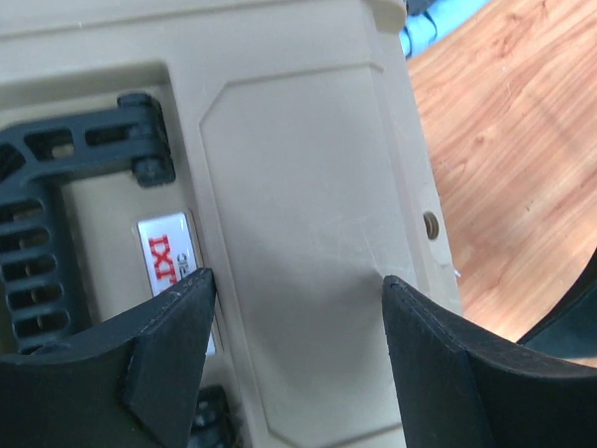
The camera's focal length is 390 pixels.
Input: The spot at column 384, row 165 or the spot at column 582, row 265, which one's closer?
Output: The spot at column 384, row 165 is closer.
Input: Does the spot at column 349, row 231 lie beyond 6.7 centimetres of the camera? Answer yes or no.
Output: Yes
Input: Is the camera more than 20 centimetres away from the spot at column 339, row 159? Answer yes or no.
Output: No
